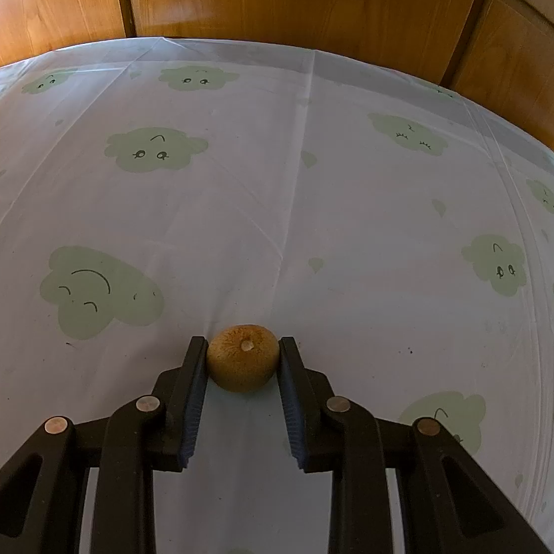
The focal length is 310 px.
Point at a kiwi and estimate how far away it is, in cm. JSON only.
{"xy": [243, 361], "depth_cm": 10.2}
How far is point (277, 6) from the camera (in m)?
0.232
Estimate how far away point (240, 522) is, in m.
0.087
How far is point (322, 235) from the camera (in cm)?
15.0
